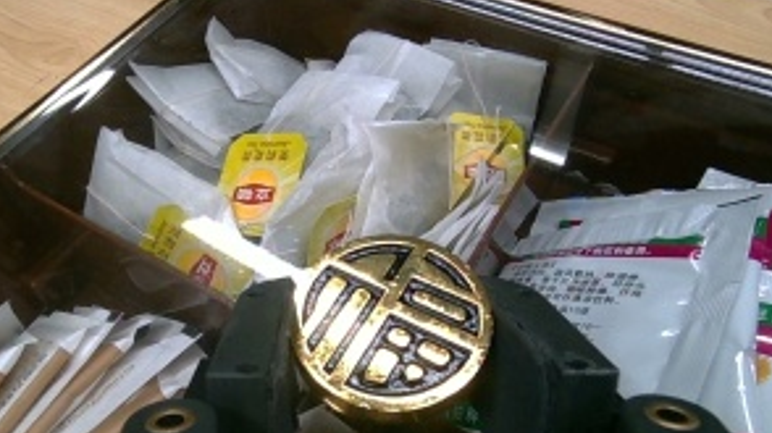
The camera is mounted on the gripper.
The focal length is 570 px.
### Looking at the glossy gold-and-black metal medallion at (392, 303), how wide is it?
The glossy gold-and-black metal medallion at (392, 303) is approximately 1.1 inches in width.

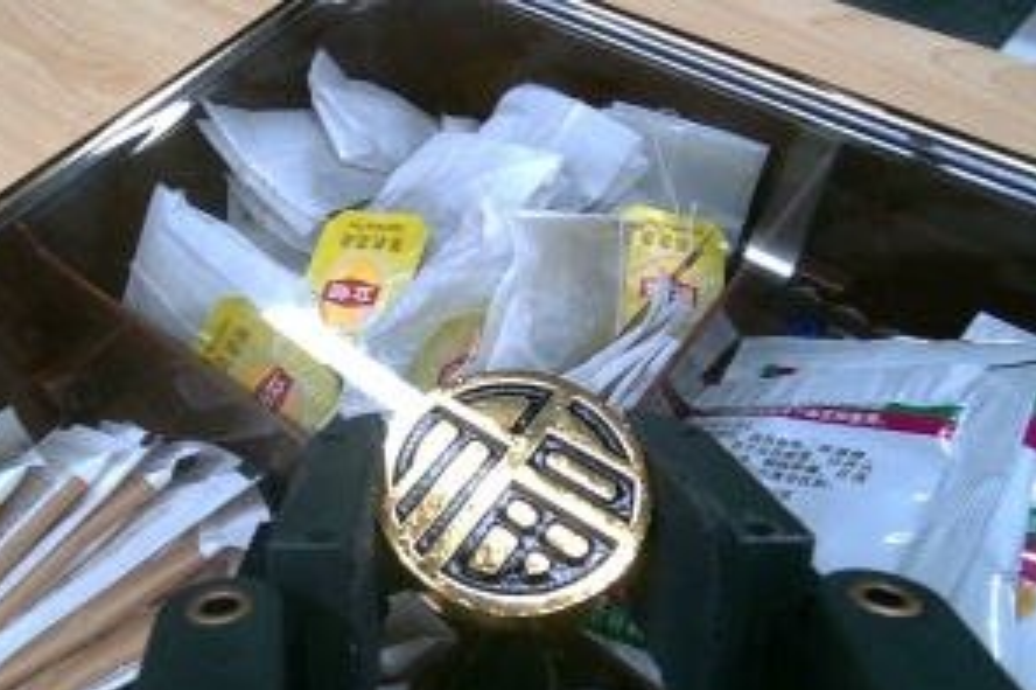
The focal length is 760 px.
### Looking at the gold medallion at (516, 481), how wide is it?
The gold medallion at (516, 481) is approximately 1.2 inches in width.

